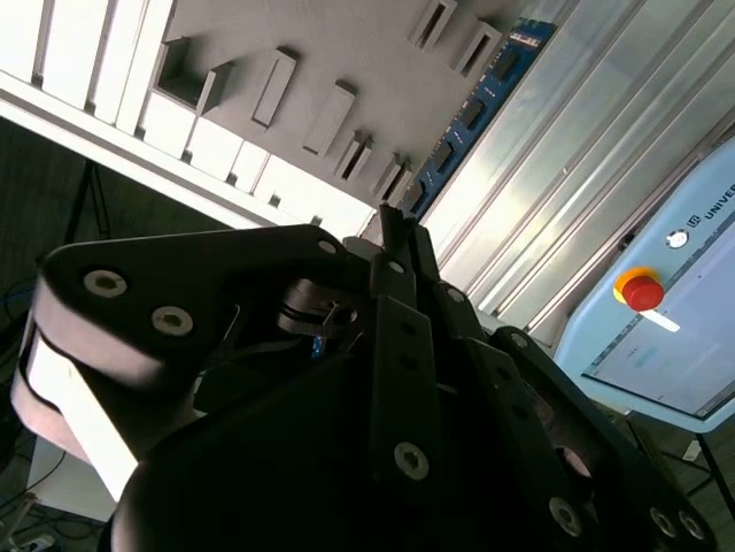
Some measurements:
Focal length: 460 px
The estimated width of the red button is 29 mm.
